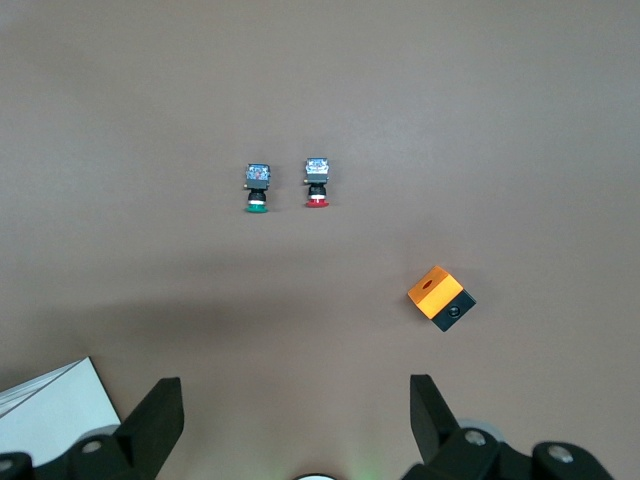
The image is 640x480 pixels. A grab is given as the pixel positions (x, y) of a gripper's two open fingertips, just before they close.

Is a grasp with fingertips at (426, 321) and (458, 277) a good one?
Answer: Yes

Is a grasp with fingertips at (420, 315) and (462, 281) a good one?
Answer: Yes

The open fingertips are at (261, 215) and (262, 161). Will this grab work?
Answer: Yes

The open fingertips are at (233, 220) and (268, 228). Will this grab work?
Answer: No

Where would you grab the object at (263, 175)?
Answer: [[241, 185], [275, 190]]

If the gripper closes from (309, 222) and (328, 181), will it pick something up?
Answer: No

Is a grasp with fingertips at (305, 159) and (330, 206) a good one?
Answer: Yes

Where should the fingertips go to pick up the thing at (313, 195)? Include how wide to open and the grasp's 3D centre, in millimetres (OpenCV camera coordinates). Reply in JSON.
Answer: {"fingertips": [[301, 183], [333, 182]], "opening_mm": 53, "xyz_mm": [-8, -98, 651]}

